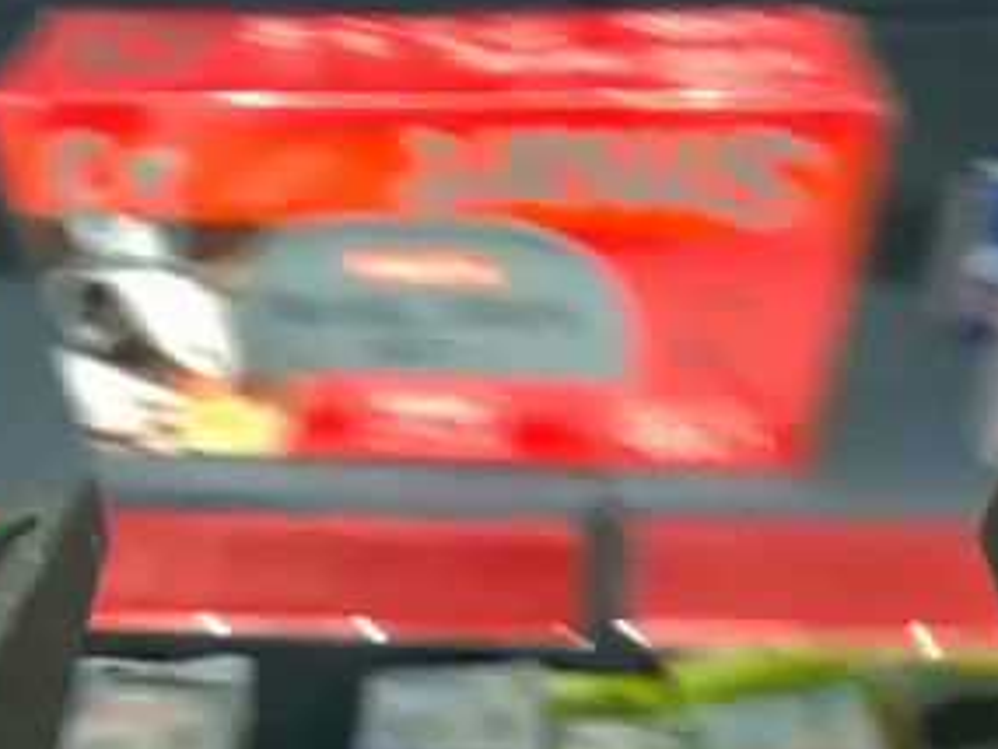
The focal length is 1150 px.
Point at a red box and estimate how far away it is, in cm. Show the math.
Position in the image: (421, 236)
Edges: (435, 20), (437, 458)
Size in pixels = √((437 − 435)² + (458 − 20)²) = 438 px
Actual size ≈ 13.2 cm
Distance = focal length × actual size ÷ size in pixels = 1150 × 13.2 ÷ 438 = 34.7 cm
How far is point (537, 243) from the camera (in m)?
0.32
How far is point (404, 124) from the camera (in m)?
0.30
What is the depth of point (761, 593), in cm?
36.5
